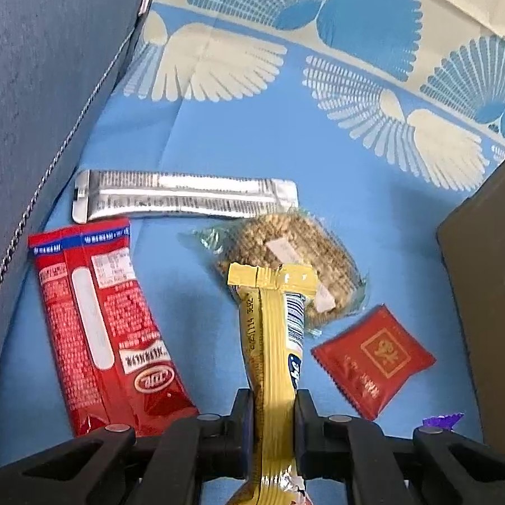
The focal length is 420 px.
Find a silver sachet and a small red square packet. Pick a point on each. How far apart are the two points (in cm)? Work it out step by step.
Silver sachet: at (184, 197), depth ~ 27.1 cm
Small red square packet: at (374, 359), depth ~ 25.7 cm
Gap in the image plane ~ 16.4 cm
Depth gap = 27.1 - 25.7 = 1.4 cm
Total distance = sqrt(gap in the image plane**2 + depth gap**2) = sqrt(16.4**2 + 1.4**2) = 16.5 cm
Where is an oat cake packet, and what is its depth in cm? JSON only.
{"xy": [287, 250], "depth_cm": 25.3}
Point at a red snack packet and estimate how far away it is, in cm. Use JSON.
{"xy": [102, 317], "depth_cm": 20.8}
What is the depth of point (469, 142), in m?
0.506
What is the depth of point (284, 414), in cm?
14.0
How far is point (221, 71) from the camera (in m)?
0.396
